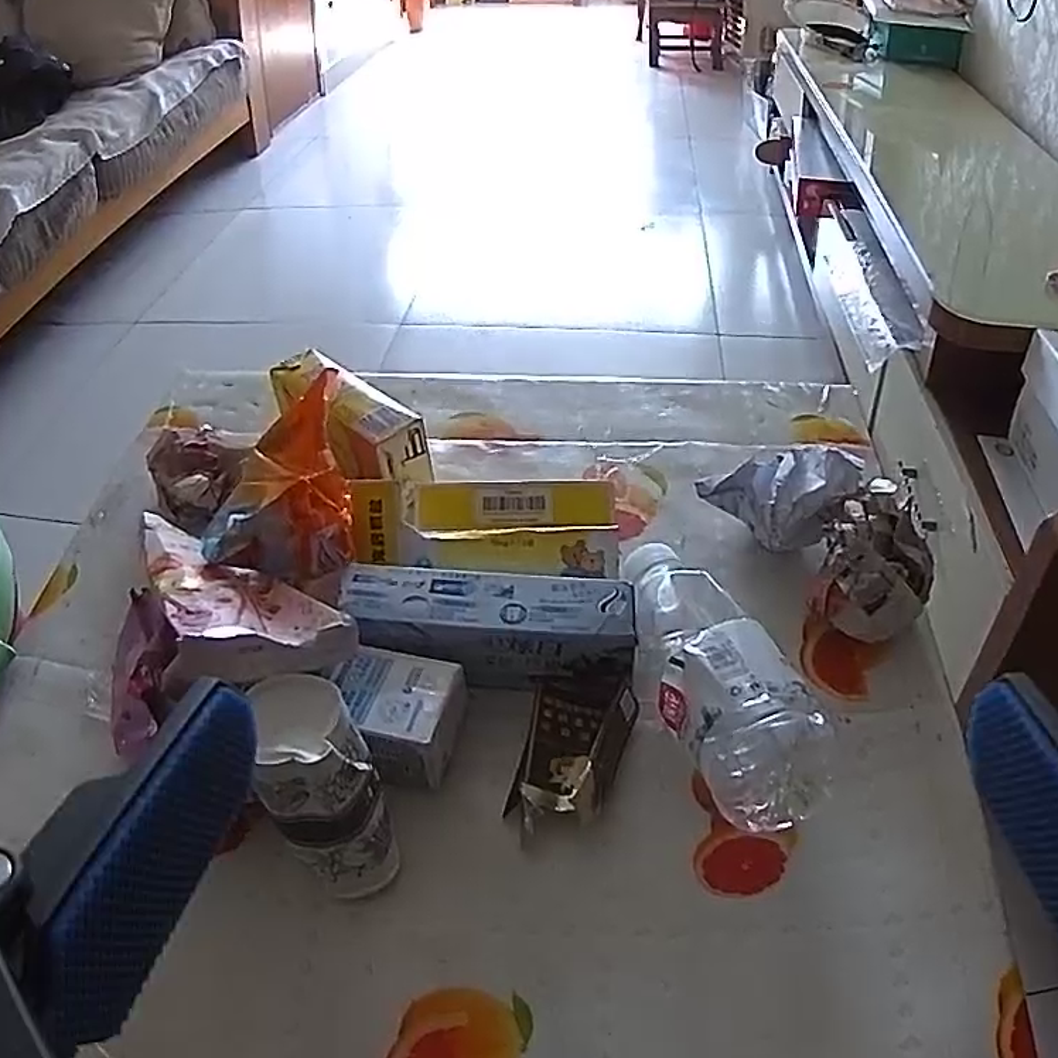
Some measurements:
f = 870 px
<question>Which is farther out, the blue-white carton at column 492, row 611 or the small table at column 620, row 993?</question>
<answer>the blue-white carton</answer>
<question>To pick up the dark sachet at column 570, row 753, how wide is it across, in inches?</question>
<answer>1.8 in</answer>
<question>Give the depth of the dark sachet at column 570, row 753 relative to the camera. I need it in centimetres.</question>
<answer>38.3 cm</answer>
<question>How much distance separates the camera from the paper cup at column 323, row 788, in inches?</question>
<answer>12.1 in</answer>
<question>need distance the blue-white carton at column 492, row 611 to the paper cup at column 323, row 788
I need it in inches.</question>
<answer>5.1 in</answer>
